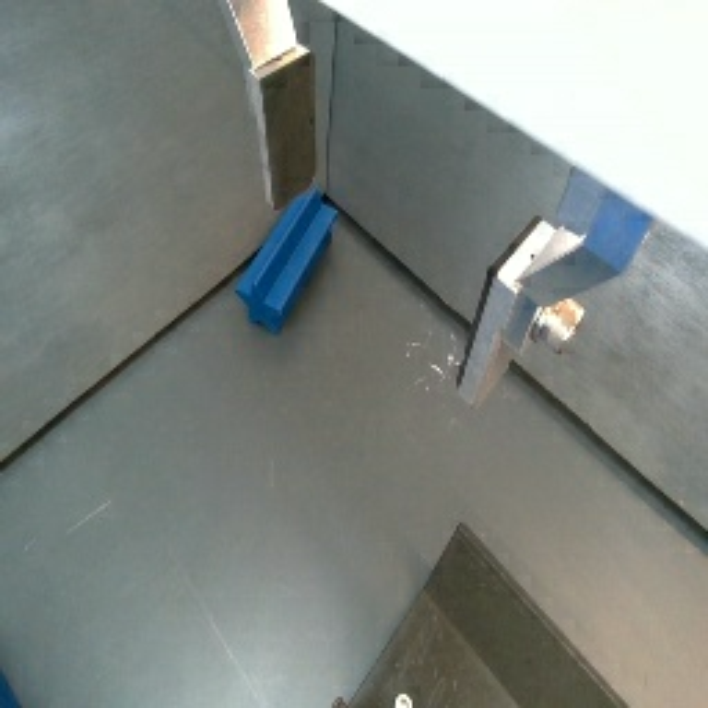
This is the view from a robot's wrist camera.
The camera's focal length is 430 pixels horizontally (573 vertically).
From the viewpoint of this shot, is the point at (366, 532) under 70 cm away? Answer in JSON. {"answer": true}
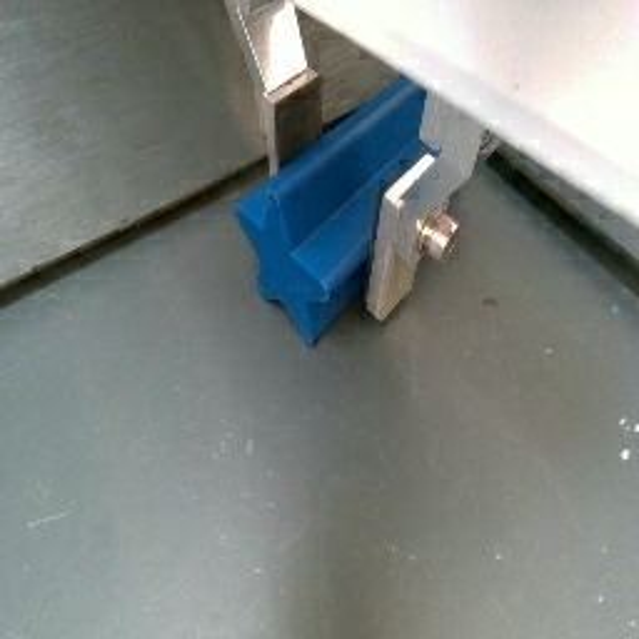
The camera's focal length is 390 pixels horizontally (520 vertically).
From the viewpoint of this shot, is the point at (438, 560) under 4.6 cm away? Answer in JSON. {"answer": false}
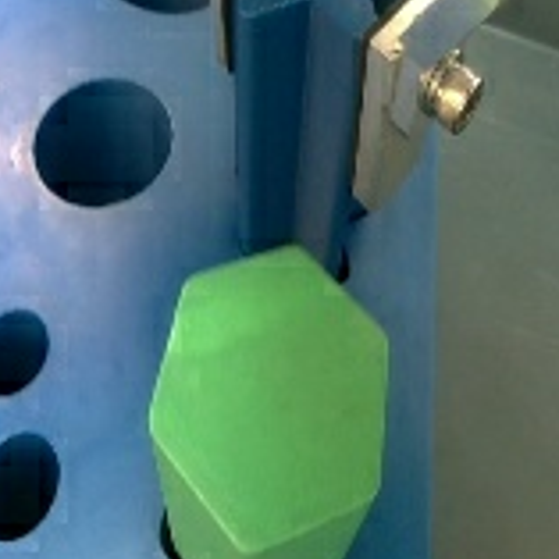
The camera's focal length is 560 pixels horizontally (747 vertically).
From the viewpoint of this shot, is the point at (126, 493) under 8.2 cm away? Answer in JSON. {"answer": false}
